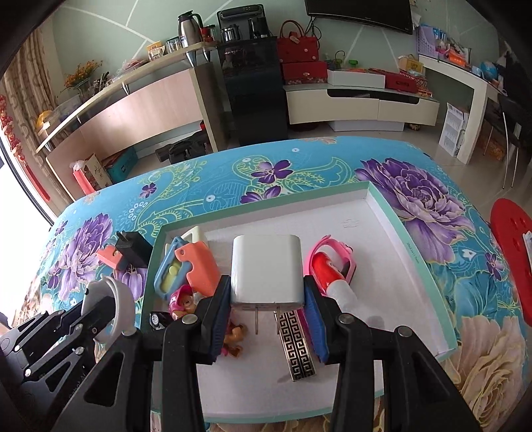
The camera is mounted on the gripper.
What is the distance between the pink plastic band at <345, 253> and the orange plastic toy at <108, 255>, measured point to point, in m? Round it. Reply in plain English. The orange plastic toy at <108, 255> lies at a distance from the pink plastic band at <345, 253> of about 0.33 meters.
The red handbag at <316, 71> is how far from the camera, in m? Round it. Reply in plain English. The red handbag at <316, 71> has a depth from the camera of 1.03 meters.
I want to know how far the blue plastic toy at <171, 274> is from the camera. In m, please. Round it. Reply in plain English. The depth at the blue plastic toy at <171, 274> is 0.19 meters.
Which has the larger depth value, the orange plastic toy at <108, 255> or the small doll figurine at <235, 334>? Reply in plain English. Of the orange plastic toy at <108, 255> and the small doll figurine at <235, 334>, the camera is farther from the orange plastic toy.
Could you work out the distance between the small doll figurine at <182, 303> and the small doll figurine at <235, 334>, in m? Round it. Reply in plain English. The Euclidean distance from the small doll figurine at <182, 303> to the small doll figurine at <235, 334> measures 0.06 meters.
